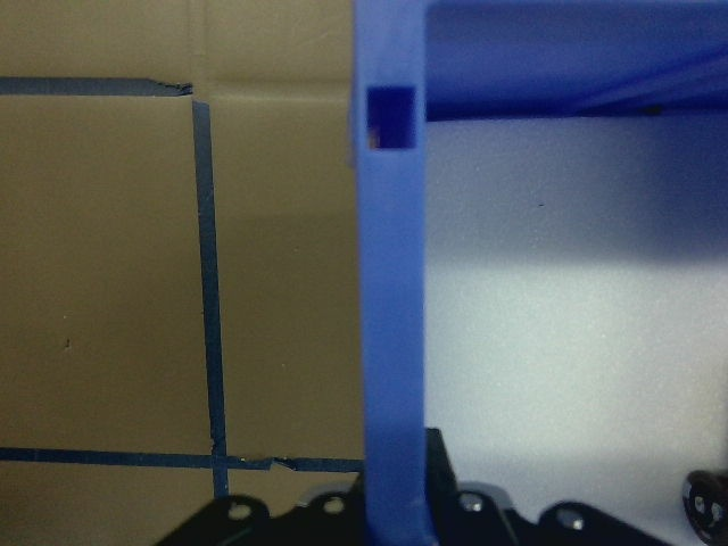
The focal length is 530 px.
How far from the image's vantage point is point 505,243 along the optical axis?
10.13 inches

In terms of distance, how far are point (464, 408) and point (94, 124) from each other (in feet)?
0.876

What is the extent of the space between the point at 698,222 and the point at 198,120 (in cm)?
27.4

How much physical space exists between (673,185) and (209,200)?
0.252 m

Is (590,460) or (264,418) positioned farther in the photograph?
(264,418)

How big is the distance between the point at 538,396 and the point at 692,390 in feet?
0.261

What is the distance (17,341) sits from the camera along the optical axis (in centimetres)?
34.0

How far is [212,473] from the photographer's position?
0.355 m

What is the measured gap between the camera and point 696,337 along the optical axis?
0.266m

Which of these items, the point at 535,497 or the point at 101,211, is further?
the point at 101,211

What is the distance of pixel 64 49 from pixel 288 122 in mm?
135

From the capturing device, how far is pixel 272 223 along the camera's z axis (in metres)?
0.320

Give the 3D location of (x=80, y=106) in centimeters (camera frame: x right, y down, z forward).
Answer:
(-17.0, -9.8, 30.9)

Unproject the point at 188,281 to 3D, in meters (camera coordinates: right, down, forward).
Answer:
(-0.113, 0.006, 0.329)

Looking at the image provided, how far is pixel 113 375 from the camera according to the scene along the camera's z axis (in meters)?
0.342

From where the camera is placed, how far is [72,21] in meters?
0.299

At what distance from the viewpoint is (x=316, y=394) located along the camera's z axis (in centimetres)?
34.1

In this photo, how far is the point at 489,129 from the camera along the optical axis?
0.816 feet

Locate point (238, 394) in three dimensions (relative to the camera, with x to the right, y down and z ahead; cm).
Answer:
(-8.5, 8.0, 34.3)

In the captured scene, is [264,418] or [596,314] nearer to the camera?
[596,314]

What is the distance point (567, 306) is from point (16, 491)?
0.382 meters
